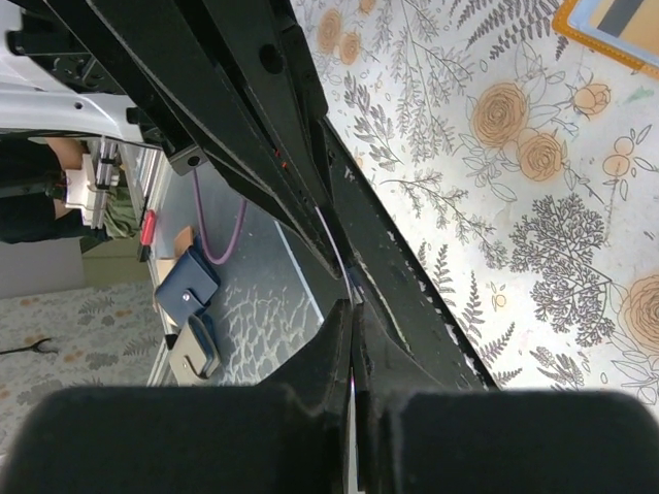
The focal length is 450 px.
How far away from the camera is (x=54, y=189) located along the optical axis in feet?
4.269

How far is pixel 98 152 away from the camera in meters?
1.249

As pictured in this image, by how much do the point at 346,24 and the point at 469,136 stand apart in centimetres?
18.1

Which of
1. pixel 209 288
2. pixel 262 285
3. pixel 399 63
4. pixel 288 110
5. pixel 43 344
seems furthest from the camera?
pixel 43 344

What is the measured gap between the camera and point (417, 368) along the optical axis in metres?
0.085

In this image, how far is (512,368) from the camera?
0.270m

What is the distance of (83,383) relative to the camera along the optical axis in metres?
1.862

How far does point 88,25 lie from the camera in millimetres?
146

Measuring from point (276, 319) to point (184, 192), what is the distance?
13.57 inches

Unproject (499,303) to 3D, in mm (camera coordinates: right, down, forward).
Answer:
(108, 36, 277)

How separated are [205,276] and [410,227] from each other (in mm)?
370

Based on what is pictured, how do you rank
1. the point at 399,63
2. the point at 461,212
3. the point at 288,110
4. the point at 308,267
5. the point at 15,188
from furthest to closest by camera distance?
the point at 15,188
the point at 308,267
the point at 399,63
the point at 461,212
the point at 288,110

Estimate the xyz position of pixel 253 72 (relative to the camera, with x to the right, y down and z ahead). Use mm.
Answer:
(-25, -59, 152)

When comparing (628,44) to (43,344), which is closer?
(628,44)

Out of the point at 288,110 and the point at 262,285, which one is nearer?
the point at 288,110

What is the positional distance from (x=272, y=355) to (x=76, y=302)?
1954 millimetres

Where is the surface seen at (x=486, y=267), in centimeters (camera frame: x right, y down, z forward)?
(10.2, 1.3, 28.4)

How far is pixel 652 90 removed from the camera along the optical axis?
0.674 feet

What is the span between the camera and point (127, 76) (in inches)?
6.31

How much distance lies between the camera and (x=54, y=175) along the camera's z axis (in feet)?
4.249

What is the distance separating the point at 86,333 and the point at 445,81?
83.85 inches

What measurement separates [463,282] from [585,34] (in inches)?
6.34
